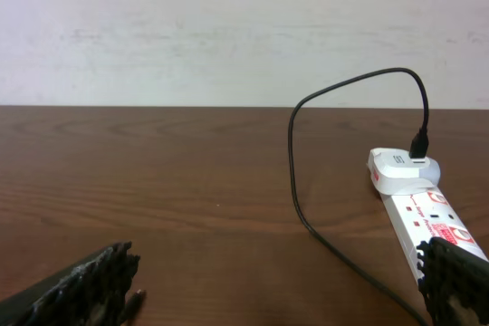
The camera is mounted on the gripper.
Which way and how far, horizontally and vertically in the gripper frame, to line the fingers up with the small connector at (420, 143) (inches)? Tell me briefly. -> It's 6.6 inches to the right and 1.8 inches down.
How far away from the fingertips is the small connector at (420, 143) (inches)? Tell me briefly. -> Roughly 11.6 inches.
